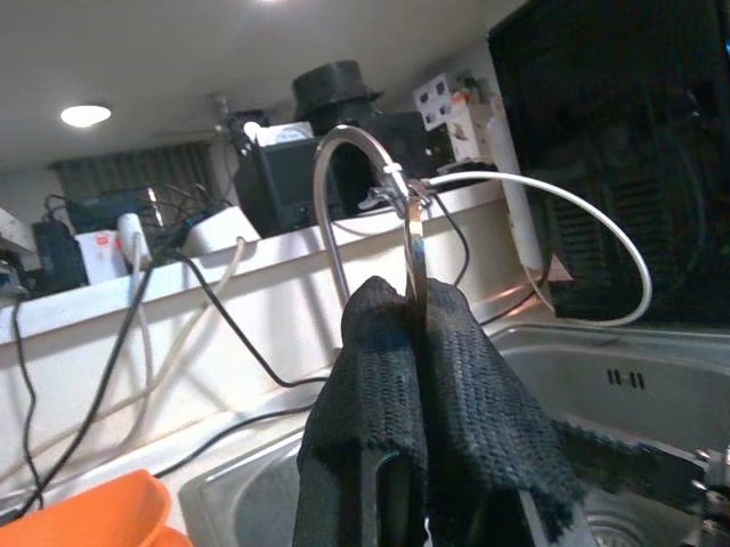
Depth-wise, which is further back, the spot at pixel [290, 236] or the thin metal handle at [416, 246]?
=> spot at pixel [290, 236]
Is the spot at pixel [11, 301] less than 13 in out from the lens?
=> no
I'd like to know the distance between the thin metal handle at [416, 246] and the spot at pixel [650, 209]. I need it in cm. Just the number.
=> 58.7
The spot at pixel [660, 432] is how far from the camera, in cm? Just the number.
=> 53.4
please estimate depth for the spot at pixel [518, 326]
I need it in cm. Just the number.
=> 74.1
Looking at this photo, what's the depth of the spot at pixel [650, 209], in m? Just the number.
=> 0.556
